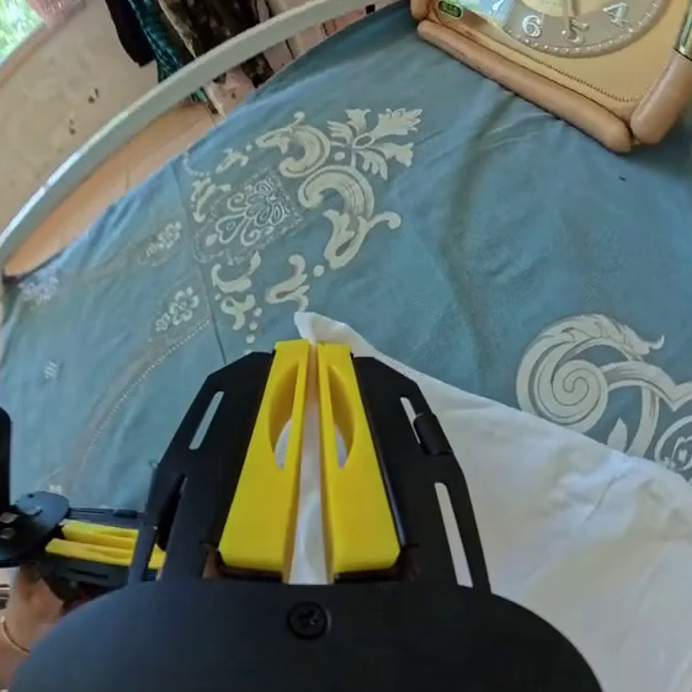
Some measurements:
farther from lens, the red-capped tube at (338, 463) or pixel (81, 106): Red-capped tube not found
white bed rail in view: 1
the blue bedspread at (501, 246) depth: 25.3 cm
